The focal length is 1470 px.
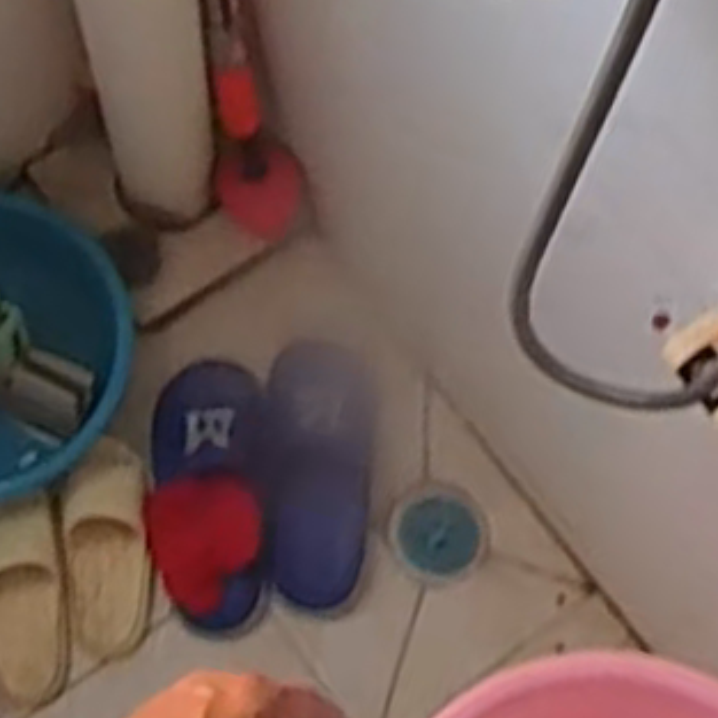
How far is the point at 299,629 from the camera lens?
159.5cm

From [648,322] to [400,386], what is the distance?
73.9cm

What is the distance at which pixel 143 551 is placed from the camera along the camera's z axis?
62.78 inches

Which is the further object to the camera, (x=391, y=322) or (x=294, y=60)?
(x=391, y=322)

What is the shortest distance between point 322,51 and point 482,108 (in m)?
0.17

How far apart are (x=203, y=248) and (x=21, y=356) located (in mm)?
267

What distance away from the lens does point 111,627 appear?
1571mm

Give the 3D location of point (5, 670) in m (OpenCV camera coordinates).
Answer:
(-0.376, 0.332, 1.552)

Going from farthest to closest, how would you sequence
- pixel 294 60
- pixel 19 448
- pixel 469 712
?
1. pixel 19 448
2. pixel 294 60
3. pixel 469 712

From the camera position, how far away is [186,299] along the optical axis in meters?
1.69

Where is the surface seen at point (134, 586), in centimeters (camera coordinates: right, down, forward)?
(-24.3, 24.6, 158.2)

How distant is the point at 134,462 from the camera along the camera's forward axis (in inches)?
63.06

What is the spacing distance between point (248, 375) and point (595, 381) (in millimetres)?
702

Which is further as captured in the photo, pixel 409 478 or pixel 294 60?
pixel 409 478

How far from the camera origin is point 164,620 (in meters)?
1.57

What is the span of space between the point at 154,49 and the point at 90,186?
32.2cm

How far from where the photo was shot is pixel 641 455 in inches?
63.48

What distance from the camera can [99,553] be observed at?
5.203ft

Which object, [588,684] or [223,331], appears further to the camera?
[223,331]

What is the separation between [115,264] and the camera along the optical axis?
165.4 centimetres

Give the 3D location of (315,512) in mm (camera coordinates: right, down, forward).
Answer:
(-47, 164, 1571)

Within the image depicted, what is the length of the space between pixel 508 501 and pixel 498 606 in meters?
0.13

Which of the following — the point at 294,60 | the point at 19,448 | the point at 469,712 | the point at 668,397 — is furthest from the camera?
the point at 19,448
